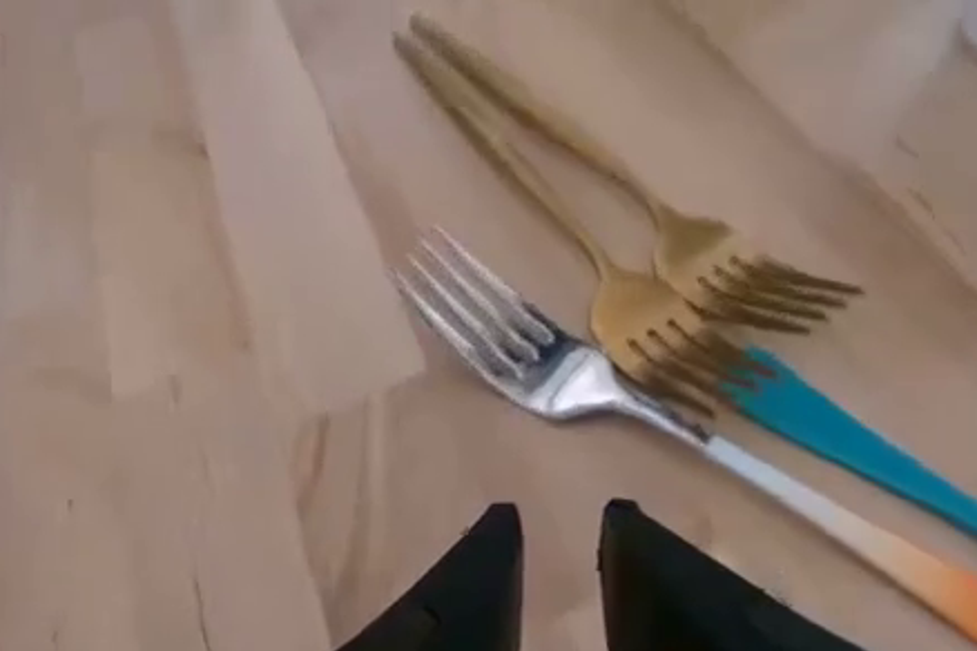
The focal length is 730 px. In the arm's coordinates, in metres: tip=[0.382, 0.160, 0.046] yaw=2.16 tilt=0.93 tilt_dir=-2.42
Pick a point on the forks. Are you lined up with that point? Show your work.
Forks: at (683, 313)
Spot straight below the gripper: (598, 633)
Offset right in the picture ≈ 0.029 m
Offset up in the picture ≈ 0.084 m
Picture right, in the arm's axes = (cos(yaw), sin(yaw)) = (cos(2.16), sin(2.16)) = (-0.556, 0.831)
Picture up, in the arm's axes = (-sin(yaw), cos(yaw)) = (-0.831, -0.556)
Move = offset right × picture right + offset up × picture up = 0.029 × (-0.556, 0.831) + 0.084 × (-0.831, -0.556) = (-0.086, -0.023) m
Target = tip + move = (0.382, 0.160) + (-0.086, -0.023) = (0.296, 0.137) m
Distance to move = √((-0.086)² + (-0.023)²) = 0.089 m
Lined up (within 0.02 m)? 0.089 ≥ 0.02, so no
